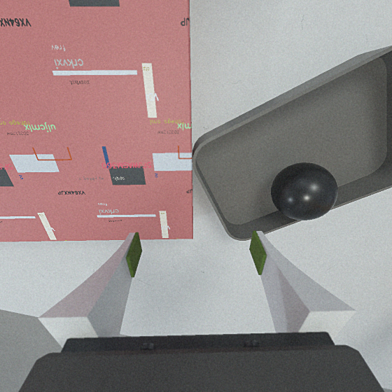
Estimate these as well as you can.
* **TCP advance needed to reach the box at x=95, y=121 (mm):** 31
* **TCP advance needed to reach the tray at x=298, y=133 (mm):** 56
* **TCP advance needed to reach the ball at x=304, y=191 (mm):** 16
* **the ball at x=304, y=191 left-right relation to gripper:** right
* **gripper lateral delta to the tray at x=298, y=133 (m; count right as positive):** +0.08
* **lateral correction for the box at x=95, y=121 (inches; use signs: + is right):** -2
